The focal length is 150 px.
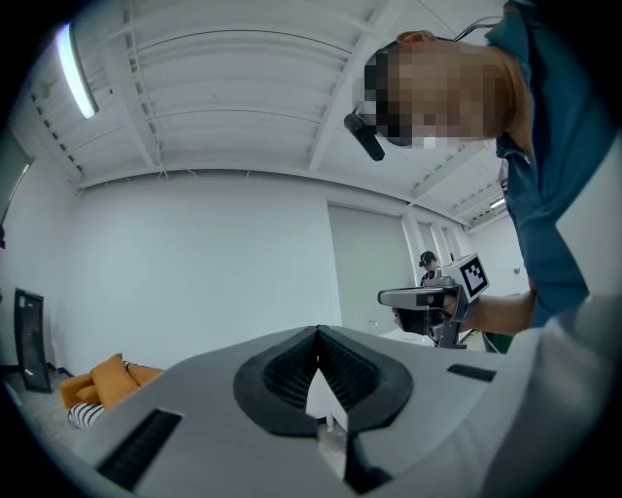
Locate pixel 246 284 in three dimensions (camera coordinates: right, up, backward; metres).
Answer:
(-0.547, -0.288, -1.135)

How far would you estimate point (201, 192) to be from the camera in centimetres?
125.0

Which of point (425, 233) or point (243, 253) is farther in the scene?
point (425, 233)

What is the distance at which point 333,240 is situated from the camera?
5.621 ft

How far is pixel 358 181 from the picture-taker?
1.715 metres

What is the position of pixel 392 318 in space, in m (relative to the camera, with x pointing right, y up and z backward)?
(1.018, -0.883, -1.645)

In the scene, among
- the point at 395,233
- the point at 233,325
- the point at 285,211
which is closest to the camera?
the point at 233,325

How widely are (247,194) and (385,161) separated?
1722 millimetres

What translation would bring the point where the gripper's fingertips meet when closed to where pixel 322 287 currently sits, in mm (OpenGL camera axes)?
(80, -295, -1215)

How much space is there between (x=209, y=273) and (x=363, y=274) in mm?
1613

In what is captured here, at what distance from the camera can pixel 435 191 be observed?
6.740 ft

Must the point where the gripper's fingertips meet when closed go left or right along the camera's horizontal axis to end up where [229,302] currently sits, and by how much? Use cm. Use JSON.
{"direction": "left", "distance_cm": 67.0}

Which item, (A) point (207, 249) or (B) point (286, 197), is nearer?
(A) point (207, 249)

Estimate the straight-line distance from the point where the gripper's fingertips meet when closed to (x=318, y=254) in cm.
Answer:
131.3

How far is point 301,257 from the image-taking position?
4.458 ft

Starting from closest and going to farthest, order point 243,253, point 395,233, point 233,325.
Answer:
point 233,325
point 243,253
point 395,233

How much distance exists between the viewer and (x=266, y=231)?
1336 mm

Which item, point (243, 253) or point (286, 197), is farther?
point (286, 197)

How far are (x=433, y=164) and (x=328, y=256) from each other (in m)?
2.061

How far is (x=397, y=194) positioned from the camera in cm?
195.0

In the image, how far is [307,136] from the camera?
126.8cm

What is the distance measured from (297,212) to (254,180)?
62.1 cm

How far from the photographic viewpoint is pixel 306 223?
58.86 inches

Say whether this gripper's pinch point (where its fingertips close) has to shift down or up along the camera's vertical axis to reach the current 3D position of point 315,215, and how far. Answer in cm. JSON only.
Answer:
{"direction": "up", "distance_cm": 42.4}

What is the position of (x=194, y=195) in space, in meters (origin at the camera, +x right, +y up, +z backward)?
(-1.204, 0.551, -1.216)

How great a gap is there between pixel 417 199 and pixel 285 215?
221.6 centimetres

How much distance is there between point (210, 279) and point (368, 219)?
2040 millimetres
